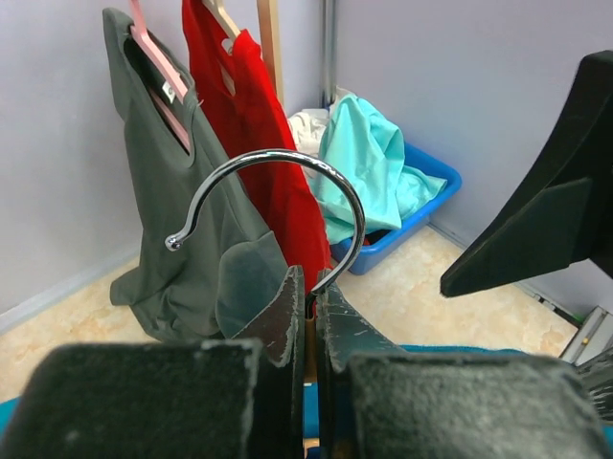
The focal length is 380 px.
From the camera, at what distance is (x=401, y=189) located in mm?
730

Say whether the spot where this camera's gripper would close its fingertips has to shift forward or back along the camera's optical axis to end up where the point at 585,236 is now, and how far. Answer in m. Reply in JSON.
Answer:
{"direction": "forward", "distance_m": 0.025}

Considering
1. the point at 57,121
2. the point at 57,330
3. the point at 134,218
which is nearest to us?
the point at 57,121

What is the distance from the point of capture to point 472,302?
0.72m

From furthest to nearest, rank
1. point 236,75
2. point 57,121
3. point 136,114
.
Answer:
point 57,121, point 136,114, point 236,75

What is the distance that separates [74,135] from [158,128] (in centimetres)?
28.7

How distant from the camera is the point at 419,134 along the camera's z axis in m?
0.80

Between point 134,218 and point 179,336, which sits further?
point 134,218

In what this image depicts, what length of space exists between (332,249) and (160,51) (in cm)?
46.8

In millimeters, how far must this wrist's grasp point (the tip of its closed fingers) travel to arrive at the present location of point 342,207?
489

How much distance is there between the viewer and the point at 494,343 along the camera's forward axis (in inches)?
26.06

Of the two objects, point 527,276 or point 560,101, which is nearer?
point 527,276

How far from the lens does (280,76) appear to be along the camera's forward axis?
486 mm

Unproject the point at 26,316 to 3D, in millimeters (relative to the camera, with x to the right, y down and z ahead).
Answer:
(-548, 167, 711)

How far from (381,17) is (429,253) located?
0.48 metres

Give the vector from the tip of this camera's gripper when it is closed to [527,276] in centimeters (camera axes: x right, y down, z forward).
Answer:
(10.5, 0.4, 3.3)

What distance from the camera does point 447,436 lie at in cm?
2.9

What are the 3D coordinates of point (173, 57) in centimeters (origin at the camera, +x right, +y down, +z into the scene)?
(-12.8, -16.1, 34.6)

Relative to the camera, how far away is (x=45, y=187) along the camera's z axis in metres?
0.63

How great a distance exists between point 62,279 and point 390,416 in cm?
88.8

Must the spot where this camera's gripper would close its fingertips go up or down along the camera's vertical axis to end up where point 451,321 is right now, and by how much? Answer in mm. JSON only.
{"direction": "down", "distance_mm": 151}

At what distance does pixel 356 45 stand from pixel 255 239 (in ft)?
2.21

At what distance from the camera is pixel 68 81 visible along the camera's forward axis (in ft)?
1.87

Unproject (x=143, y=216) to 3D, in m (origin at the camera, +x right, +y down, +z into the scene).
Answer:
(-0.294, -0.024, 0.652)

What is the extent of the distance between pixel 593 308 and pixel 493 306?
0.615 ft

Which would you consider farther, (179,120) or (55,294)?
(55,294)

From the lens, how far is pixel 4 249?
649mm
